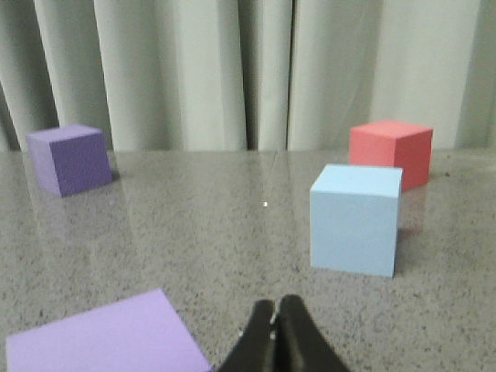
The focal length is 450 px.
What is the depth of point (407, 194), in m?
0.463
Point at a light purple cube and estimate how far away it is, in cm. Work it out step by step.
Location: (68, 154)
Edges: (35, 167), (106, 151)
Apparent size = √((106 − 35)² + (167 − 151)²) = 73 px
Real size ≈ 7.7 cm
Distance = focal length × real size / apparent size = 450 × 7.7 / 73 = 47.5 cm
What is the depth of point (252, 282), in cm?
31.7
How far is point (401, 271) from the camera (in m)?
0.325
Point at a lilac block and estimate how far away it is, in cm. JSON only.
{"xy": [109, 370], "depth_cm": 15.5}
